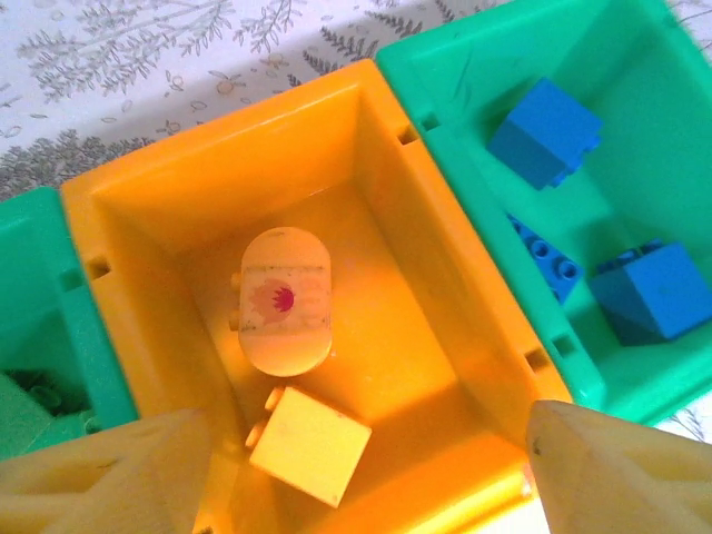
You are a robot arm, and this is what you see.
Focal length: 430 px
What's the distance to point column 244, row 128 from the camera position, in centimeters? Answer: 15.3 cm
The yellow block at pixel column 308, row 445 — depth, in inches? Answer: 6.6 in
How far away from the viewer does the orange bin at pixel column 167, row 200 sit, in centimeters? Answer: 16.6 cm
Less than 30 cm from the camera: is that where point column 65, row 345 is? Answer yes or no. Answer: yes
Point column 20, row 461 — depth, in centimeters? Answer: 6.9 cm
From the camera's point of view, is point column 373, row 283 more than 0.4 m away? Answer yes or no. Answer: no
